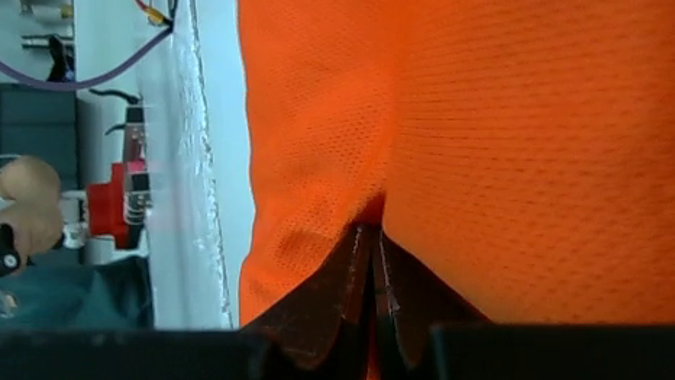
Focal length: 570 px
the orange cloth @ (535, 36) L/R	right
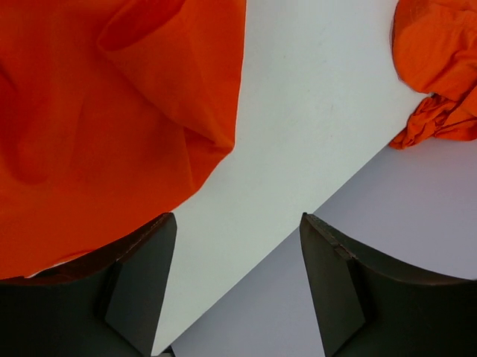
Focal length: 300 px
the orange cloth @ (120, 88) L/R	left
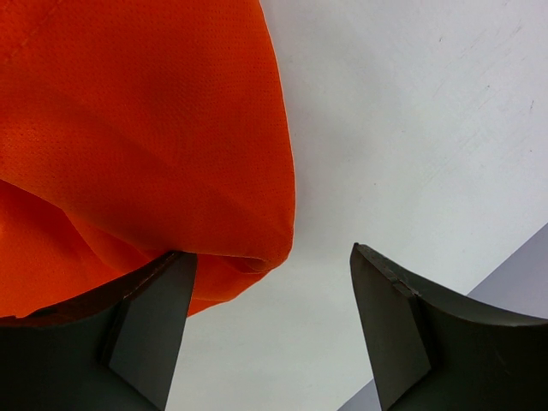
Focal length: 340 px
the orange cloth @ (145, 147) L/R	left
